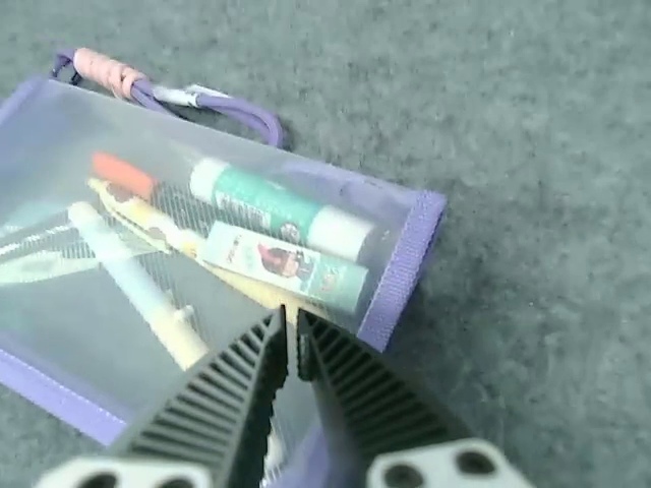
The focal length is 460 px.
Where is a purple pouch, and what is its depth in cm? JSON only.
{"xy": [79, 353], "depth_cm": 18.2}
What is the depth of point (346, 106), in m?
0.229
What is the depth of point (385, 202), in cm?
16.5
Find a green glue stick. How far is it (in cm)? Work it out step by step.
Position in the image: (251, 202)
Edge pixels: (272, 235), (289, 191)
Apparent size = sqrt((289 - 272)^2 + (235 - 191)^2) = 47 px
True size ≈ 1.9 cm
Distance = focal length * true size / apparent size = 460 * 1.9 / 47 = 18.6 cm
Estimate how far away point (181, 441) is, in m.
0.083
